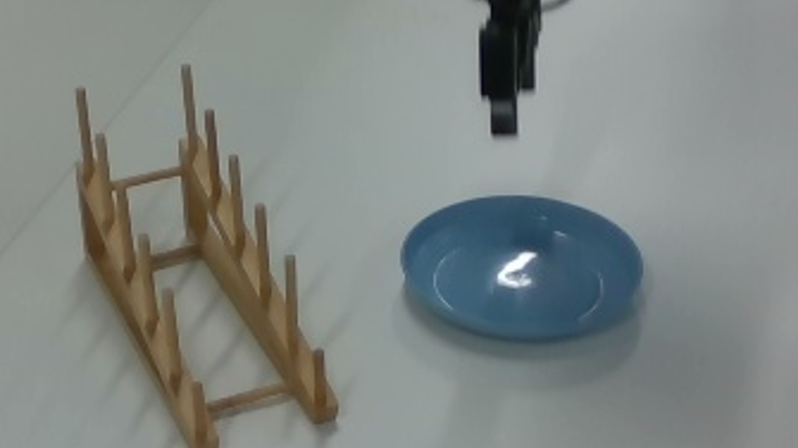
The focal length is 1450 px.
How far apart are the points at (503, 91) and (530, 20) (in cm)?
6.8
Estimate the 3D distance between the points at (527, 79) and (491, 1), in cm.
13.1
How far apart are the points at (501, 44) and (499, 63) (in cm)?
1.6
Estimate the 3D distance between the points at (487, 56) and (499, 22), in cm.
3.3
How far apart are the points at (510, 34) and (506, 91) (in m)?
0.047
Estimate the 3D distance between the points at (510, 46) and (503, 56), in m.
0.012
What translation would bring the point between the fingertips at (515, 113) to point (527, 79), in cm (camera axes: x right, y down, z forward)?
1.7, -3.3, 2.7
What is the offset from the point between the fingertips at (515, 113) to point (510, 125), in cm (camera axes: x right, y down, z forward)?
-1.6, 1.7, -5.3
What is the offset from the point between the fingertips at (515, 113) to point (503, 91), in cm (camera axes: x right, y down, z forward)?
-2.9, -0.5, -8.4
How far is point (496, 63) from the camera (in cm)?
116.0
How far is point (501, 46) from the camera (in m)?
1.154
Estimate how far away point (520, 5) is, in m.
1.178
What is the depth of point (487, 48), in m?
1.158
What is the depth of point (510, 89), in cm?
116.5
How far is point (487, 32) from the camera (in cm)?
115.6
